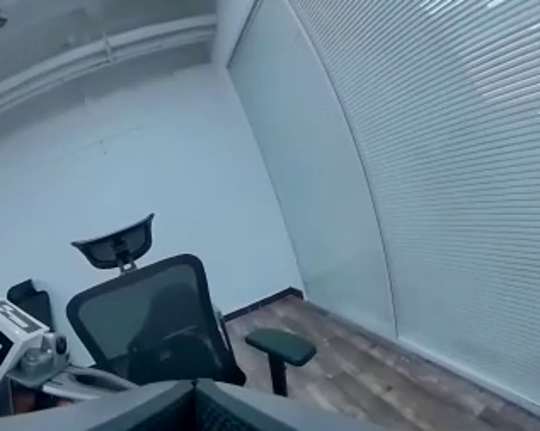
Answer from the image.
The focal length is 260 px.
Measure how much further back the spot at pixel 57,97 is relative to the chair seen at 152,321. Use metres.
About 1.15 meters

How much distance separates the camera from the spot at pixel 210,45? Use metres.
About 2.43 meters

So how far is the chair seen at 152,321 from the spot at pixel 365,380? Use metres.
About 1.19 meters

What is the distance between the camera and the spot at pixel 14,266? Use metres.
About 1.65 meters

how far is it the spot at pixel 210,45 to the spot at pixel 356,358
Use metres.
About 3.00 meters

